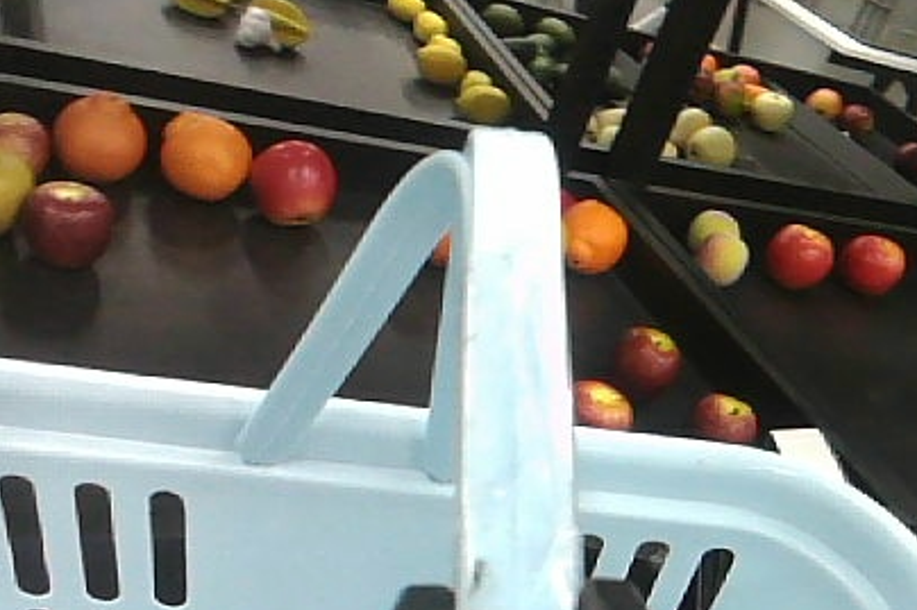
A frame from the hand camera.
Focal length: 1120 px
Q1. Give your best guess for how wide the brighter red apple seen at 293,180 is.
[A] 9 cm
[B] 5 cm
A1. [A] 9 cm

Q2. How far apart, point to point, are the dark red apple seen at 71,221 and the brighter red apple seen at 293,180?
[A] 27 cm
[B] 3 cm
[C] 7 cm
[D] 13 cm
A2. [A] 27 cm

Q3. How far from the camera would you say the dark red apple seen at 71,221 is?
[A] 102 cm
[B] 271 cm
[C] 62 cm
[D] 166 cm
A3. [A] 102 cm

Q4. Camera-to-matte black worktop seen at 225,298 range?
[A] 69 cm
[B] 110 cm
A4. [B] 110 cm

